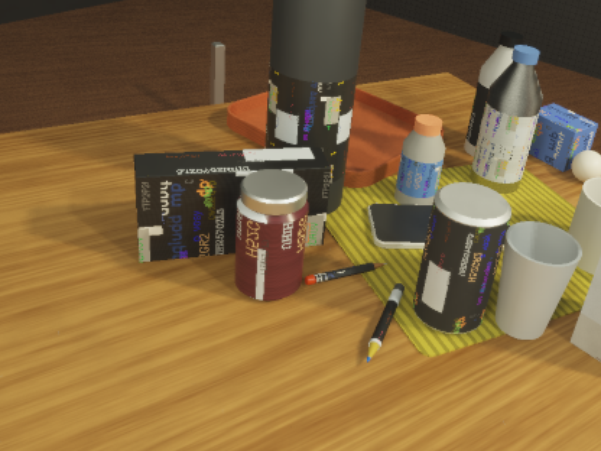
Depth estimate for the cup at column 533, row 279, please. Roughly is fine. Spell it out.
Twenty-one inches
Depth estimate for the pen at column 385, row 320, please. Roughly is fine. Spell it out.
Twenty-three inches
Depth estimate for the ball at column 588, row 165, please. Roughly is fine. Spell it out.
Thirty-two inches
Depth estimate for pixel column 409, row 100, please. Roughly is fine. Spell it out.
Forty inches
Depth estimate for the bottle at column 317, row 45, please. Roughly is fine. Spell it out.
Twenty-four inches
